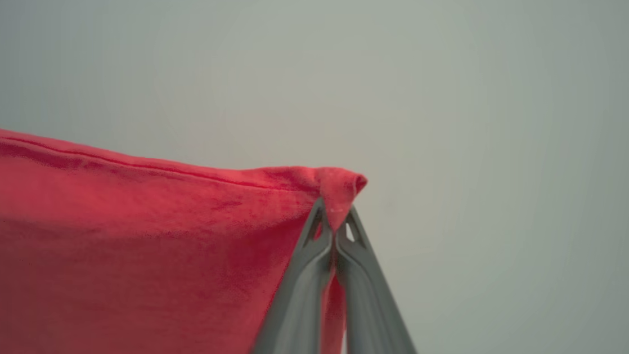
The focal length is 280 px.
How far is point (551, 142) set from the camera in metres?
0.360

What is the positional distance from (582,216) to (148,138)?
2.290ft

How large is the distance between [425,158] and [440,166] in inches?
0.98

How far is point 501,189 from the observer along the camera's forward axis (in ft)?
1.262

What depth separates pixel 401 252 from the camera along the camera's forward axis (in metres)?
0.447

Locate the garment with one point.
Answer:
(134,248)

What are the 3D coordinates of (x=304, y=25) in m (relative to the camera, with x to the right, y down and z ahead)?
(-0.015, -0.222, 0.403)

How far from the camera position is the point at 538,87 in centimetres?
35.7

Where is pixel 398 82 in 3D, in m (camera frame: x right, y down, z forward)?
(0.121, -0.137, 0.396)

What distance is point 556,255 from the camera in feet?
1.228

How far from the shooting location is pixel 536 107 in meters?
0.361

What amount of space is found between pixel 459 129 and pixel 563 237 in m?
0.212

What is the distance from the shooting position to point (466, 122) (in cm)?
38.6

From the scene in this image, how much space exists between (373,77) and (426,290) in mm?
351

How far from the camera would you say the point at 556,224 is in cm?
36.9
